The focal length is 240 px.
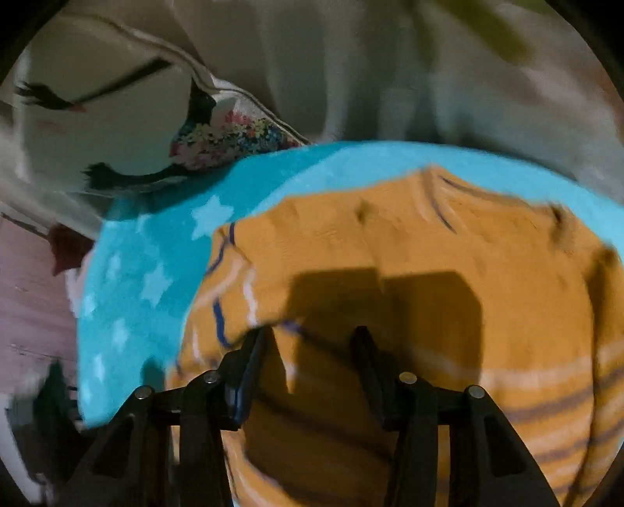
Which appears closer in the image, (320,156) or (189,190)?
(320,156)

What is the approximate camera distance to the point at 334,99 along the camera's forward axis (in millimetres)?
205

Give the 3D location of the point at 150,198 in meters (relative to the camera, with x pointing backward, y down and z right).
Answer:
(-0.303, -0.100, -0.243)

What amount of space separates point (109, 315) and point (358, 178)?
39.4 cm

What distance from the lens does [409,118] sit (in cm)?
18.1

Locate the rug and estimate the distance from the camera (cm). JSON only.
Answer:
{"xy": [148, 273], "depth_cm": 25.8}

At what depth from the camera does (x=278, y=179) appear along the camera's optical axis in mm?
222

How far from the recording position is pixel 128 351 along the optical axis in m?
0.24

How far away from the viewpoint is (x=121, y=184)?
234mm

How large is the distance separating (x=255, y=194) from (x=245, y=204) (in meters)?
0.01

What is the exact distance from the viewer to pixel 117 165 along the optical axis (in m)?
0.19

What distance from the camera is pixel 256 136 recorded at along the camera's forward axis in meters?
0.25

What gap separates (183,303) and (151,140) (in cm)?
17.1

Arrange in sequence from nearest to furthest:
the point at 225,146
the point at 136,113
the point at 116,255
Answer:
the point at 136,113 → the point at 225,146 → the point at 116,255

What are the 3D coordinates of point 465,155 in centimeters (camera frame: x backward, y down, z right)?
(-16.4, -9.6, 14.0)

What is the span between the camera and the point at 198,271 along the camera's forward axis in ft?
0.75

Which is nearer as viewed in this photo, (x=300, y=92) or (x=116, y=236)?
(x=300, y=92)

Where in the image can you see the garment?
(449, 273)

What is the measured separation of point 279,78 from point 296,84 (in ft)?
0.06

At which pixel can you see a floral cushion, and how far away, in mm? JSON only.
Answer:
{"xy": [230, 137], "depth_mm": 229}
